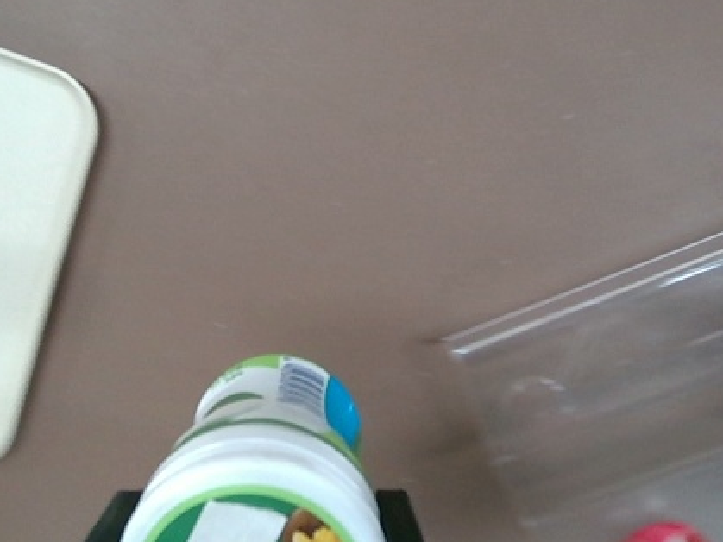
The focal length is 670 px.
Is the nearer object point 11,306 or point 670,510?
point 11,306

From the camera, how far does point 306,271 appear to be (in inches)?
16.65

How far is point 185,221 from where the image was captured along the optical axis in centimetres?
41.1

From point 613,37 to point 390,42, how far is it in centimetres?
13.4

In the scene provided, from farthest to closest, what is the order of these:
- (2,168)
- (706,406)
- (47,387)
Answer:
(706,406)
(47,387)
(2,168)

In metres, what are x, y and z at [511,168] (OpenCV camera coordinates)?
(0.092, -0.063, 0.423)

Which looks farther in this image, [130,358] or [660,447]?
[660,447]

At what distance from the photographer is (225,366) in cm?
42.9

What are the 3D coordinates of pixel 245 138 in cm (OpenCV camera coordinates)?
(-7.2, -8.1, 40.6)

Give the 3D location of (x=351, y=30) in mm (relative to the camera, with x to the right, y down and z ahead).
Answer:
(-7, -144, 401)

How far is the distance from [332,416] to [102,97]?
300 millimetres

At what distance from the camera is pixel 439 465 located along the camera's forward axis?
452mm

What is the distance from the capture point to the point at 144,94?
0.397 meters

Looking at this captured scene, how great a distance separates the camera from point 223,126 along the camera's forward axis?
404 millimetres

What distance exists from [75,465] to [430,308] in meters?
0.261

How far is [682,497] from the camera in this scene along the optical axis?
46.8 centimetres

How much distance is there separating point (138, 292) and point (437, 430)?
0.216 metres

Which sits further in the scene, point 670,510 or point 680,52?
point 670,510

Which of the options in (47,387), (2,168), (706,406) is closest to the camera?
(2,168)

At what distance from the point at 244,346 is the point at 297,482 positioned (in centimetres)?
31.0

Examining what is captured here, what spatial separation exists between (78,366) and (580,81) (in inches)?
14.34

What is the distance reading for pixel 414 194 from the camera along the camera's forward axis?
1.379 feet

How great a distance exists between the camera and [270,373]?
18.6 centimetres
